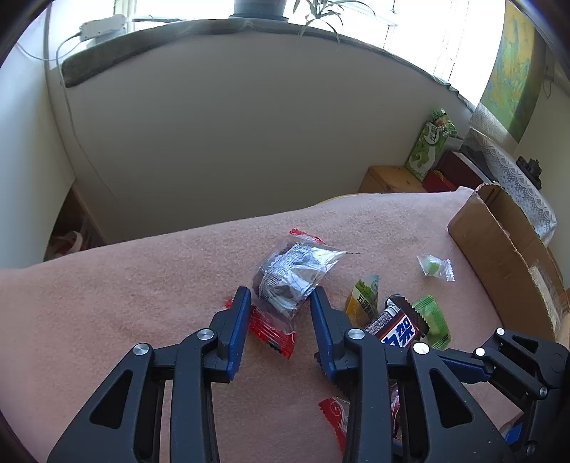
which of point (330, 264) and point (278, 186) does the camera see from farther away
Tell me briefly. Point (278, 186) lies farther out.
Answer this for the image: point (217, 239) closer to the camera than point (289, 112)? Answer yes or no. yes
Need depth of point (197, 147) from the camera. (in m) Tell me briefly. Approximately 0.482 m.
